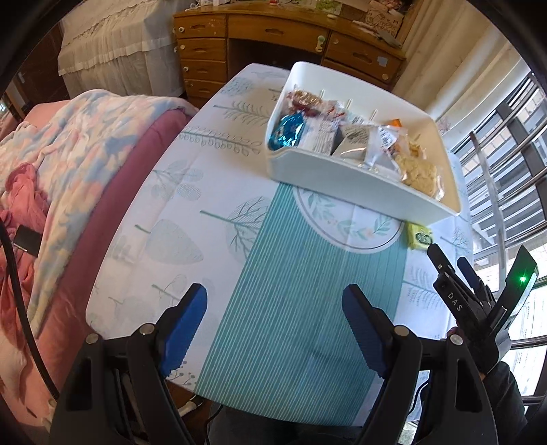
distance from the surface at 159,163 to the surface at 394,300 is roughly 17 inches
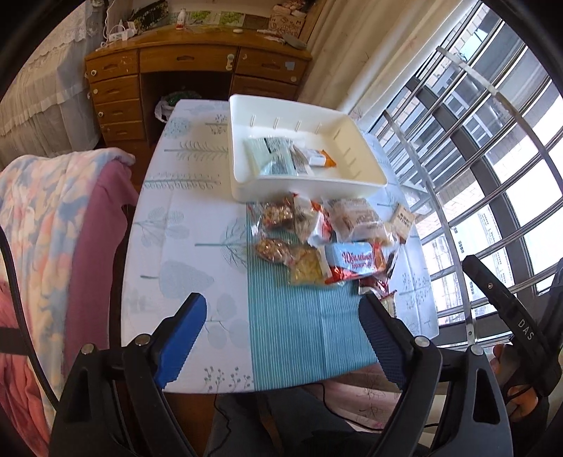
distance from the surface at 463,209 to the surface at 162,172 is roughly 29 inches
